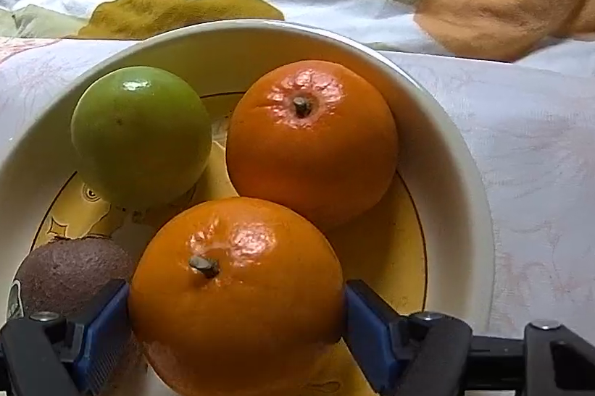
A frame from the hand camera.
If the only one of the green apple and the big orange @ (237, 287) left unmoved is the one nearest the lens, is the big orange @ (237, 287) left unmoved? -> Yes
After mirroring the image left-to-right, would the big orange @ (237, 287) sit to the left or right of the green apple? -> Left
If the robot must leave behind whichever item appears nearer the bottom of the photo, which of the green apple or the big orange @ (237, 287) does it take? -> The green apple
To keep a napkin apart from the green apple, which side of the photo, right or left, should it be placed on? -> Right
